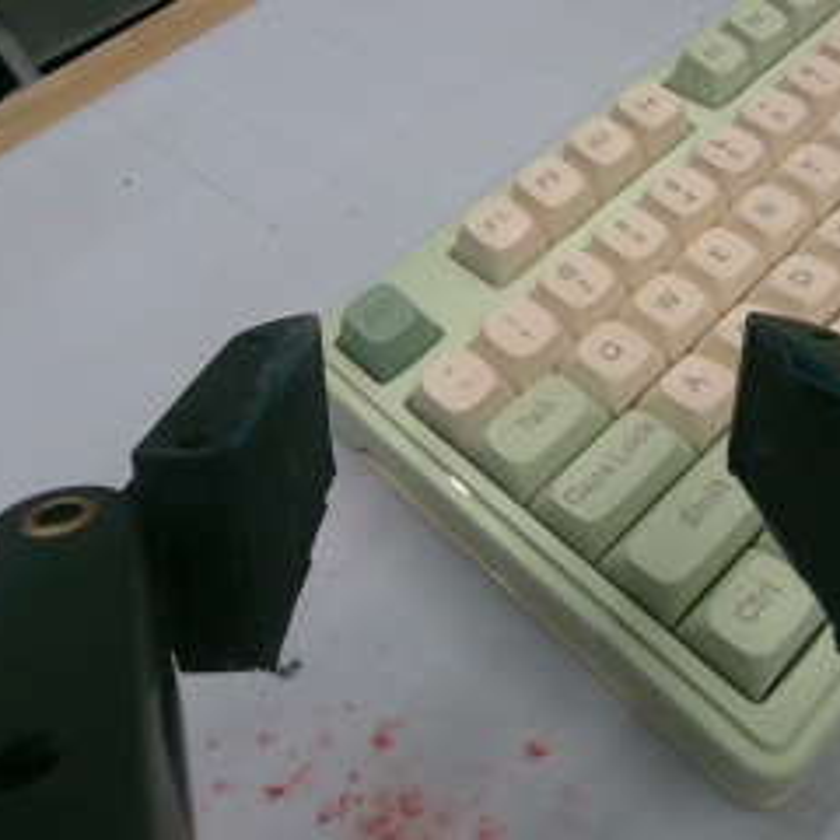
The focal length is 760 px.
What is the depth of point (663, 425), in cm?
15.4
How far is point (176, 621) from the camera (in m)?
0.080
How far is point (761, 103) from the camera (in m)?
0.199
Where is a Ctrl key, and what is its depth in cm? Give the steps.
Position in the image: (754, 621)
Endpoints: (719, 587), (797, 657)
Span in pixels = √((797 − 719)² + (657 − 587)²) = 105 px
Actual span ≈ 1.7 cm
Depth = focal length × actual span / span in pixels = 760 × 1.7 / 105 = 12.3 cm
